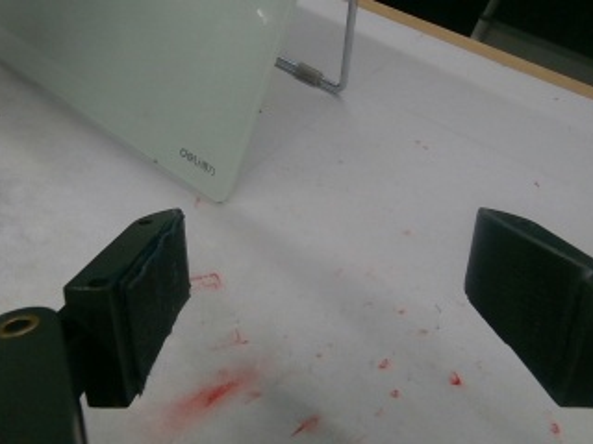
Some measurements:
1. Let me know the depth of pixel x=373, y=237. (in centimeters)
Its depth is about 19.3cm.
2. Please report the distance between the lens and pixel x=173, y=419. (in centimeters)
12.5cm.
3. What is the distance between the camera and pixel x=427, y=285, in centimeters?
Its depth is about 17.9cm.
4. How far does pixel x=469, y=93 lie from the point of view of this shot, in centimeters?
Approximately 31.4cm.
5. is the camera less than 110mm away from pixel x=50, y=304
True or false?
False.
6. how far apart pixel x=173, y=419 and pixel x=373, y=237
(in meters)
0.115m or so.
